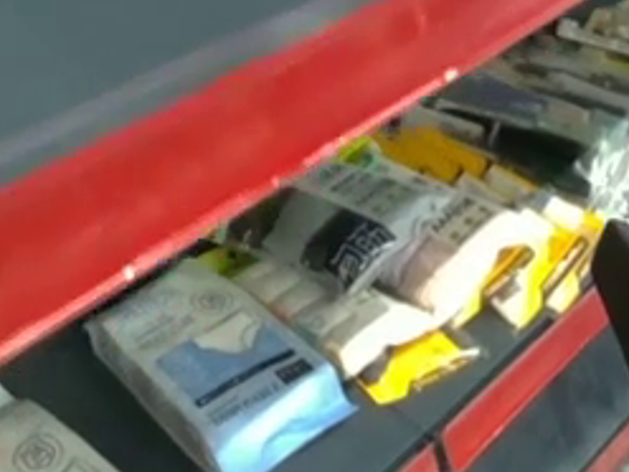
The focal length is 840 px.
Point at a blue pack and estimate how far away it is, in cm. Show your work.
Pixel: (214, 366)
Edge pixels: (164, 424), (273, 315)
Size in pixels = sqrt((273 - 164)^2 + (424 - 315)^2) = 154 px
Real size: about 12.7 cm
Distance from the camera = focal length * real size / size in pixels = 840 * 12.7 / 154 = 69.3 cm
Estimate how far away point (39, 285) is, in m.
0.226
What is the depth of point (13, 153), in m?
0.219
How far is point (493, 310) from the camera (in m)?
0.742
